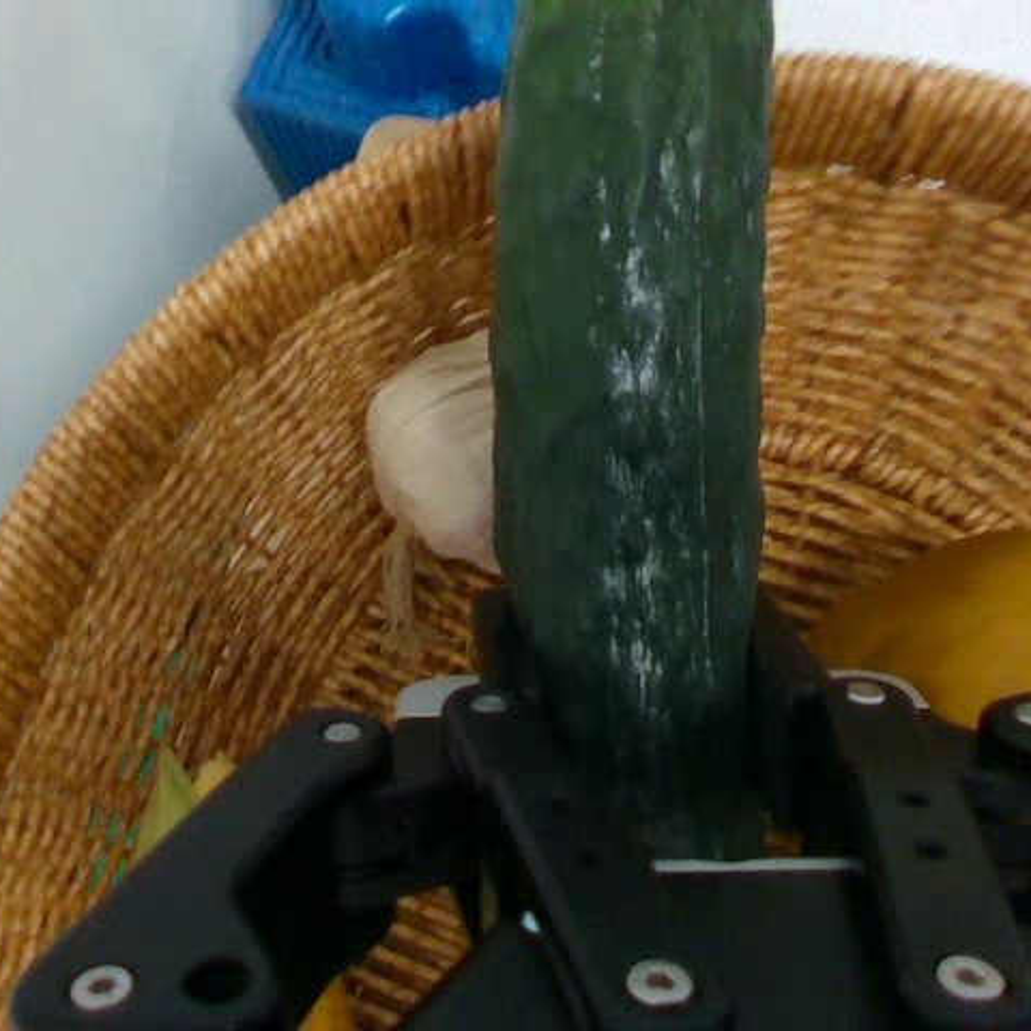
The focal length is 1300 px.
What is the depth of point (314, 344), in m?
0.251
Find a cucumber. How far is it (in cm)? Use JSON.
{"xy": [632, 177], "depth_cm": 15.6}
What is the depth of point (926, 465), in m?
0.264
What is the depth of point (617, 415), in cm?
15.9
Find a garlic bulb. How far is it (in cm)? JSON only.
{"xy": [430, 413], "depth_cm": 24.0}
